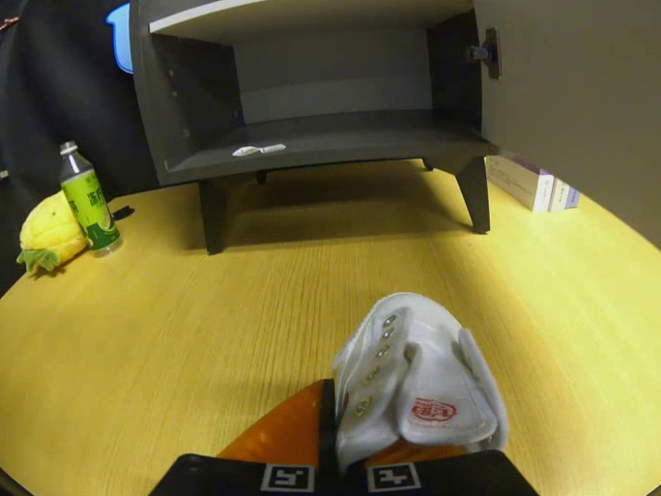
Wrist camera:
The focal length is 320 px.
- Which is closest to the camera between point <411, 43> and the bare bottom shelf @ <336, 143>? Reply in plain English.
- Going with the bare bottom shelf @ <336, 143>.
- I want to know how far point <221, 265> is from the camera. Report lengths in inches. A rough figure will do. Reply in plain English.
- Depth: 14 inches.
- How far from the camera would you say the green-labelled bottle @ <90, 200> is (inches)? A rough figure will do. Reply in plain English.
- Its depth is about 15 inches.
- Depth reading at the grey shoe cabinet @ <313, 73> (inches)? A rough figure will do. Reply in plain English.
- 18 inches.
- What depth would a depth sensor at the camera report for point <365, 310> (inches)? A rough figure will do. Reply in plain English.
- It's about 10 inches away.
- Distance from the grey shoe cabinet @ <313, 73> to the bare bottom shelf @ <336, 143> (inches)? A rough figure will do. Reply in plain English.
- 11 inches or so.
- Point <287, 157> nearer to the lens than point <525, 153>?
- no
